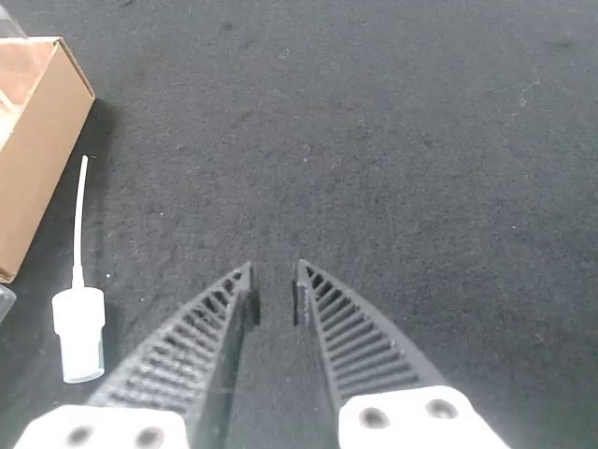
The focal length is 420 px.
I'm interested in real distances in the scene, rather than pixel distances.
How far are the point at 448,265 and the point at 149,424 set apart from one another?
17.9cm

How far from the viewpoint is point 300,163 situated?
26.6 centimetres

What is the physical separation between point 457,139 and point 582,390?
0.490ft

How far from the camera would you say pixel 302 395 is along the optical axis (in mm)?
195

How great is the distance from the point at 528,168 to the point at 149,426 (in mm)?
244

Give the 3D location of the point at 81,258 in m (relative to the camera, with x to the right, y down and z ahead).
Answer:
(-0.122, 0.022, 0.247)

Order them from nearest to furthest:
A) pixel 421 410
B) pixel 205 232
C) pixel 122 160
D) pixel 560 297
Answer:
1. pixel 421 410
2. pixel 560 297
3. pixel 205 232
4. pixel 122 160

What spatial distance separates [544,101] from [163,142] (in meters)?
0.25

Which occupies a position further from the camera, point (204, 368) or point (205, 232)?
point (205, 232)

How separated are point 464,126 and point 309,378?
181 mm

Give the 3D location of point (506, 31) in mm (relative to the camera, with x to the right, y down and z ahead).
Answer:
(158, -139, 313)

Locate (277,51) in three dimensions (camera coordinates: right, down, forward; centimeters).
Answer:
(-1.2, -13.0, 32.9)

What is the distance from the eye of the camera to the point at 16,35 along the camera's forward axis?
0.28 metres

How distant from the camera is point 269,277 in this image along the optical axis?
0.743 ft

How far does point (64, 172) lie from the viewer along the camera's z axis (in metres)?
0.28

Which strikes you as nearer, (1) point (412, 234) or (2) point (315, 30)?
(1) point (412, 234)

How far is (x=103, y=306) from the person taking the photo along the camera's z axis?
218mm

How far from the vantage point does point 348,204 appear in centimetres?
24.6

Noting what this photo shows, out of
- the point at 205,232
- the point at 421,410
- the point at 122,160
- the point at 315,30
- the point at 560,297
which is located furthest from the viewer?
the point at 315,30

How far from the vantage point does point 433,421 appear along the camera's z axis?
0.255 ft

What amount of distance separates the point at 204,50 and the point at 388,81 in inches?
5.86

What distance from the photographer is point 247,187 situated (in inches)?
10.27

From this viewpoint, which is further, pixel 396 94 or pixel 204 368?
pixel 396 94
